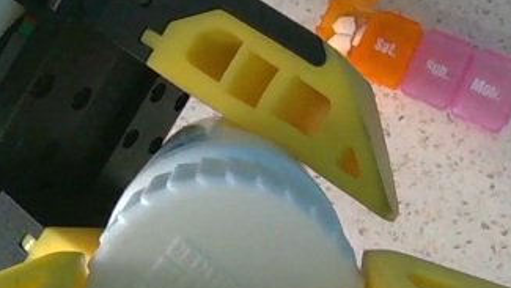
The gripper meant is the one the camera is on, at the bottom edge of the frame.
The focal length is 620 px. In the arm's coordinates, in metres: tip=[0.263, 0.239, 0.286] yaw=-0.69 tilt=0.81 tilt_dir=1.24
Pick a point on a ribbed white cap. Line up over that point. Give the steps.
Ribbed white cap: at (228, 276)
Where the gripper would land: (223, 282)
Gap right in the image ~ 0.004 m
Gap up in the image ~ 0.001 m
Image right, in the arm's axes = (cos(yaw), sin(yaw)) = (cos(-0.69), sin(-0.69)) = (0.771, -0.637)
Image up, in the arm's axes = (-sin(yaw), cos(yaw)) = (0.637, 0.771)
Move = gap right * image right + gap up * image up = 0.004 * (0.771, -0.637) + 0.001 * (0.637, 0.771) = (0.004, -0.002) m
New position = tip + move = (0.263, 0.239) + (0.004, -0.002) = (0.267, 0.237) m
Length of the move = sqrt(0.004**2 + (-0.002)**2) = 0.004 m
Already lined up (within 0.02 m)? 0.004 < 0.02, so yes
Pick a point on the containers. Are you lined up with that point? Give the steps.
Containers: at (425, 63)
Where the gripper would land: (223, 282)
Gap right in the image ~ 0.025 m
Gap up in the image ~ 0.093 m
Image right, in the arm's axes = (cos(yaw), sin(yaw)) = (cos(-0.69), sin(-0.69)) = (0.771, -0.637)
Image up, in the arm's axes = (-sin(yaw), cos(yaw)) = (0.637, 0.771)
Move = gap right * image right + gap up * image up = 0.025 * (0.771, -0.637) + 0.093 * (0.637, 0.771) = (0.079, 0.056) m
New position = tip + move = (0.263, 0.239) + (0.079, 0.056) = (0.342, 0.295) m
Length of the move = sqrt(0.079**2 + 0.056**2) = 0.097 m
Lined up (within 0.02 m)? 0.097 >= 0.02, so no
